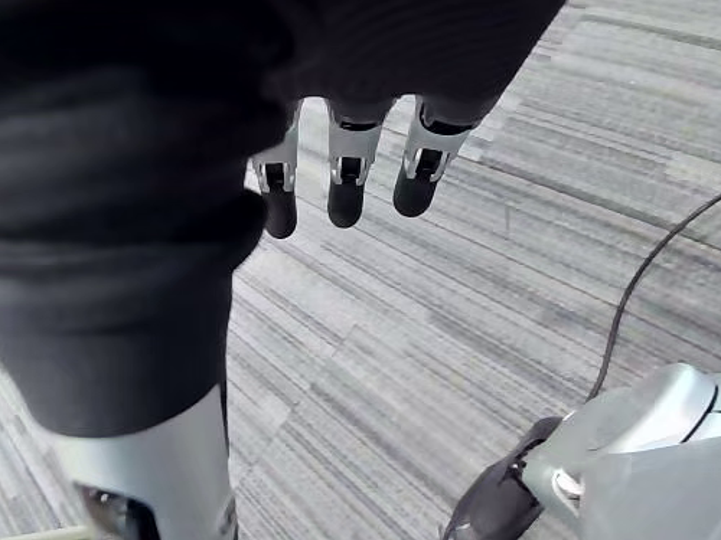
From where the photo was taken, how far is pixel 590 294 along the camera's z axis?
58.7 cm

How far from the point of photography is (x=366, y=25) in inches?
2.58

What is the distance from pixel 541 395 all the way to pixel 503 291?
0.138 meters

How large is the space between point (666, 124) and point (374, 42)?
2.336 ft

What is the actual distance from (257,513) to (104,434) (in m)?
0.648

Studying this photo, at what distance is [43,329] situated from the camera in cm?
4.9

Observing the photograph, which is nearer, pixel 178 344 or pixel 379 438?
pixel 178 344

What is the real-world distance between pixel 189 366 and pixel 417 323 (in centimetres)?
58.7

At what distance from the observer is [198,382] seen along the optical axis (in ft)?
0.215

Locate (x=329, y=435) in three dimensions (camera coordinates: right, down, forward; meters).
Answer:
(-0.045, 0.234, 0.619)

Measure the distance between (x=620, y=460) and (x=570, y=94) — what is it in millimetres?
615

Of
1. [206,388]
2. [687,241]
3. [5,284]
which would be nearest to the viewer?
[5,284]

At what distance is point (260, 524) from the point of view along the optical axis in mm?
606

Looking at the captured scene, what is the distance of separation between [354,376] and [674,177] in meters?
0.500

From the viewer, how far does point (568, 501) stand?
330 millimetres

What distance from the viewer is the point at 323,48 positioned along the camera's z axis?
0.067 m

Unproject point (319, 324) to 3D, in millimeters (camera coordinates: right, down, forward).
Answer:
(-65, 85, 678)

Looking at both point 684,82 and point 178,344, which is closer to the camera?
point 178,344

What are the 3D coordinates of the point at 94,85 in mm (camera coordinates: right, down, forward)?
(-28, -19, 43)

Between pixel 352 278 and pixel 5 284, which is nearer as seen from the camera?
pixel 5 284

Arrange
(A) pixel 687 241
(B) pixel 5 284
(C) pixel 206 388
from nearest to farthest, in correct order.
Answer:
1. (B) pixel 5 284
2. (C) pixel 206 388
3. (A) pixel 687 241

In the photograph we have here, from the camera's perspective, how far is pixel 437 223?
0.677 metres

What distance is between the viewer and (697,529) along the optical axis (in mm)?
138
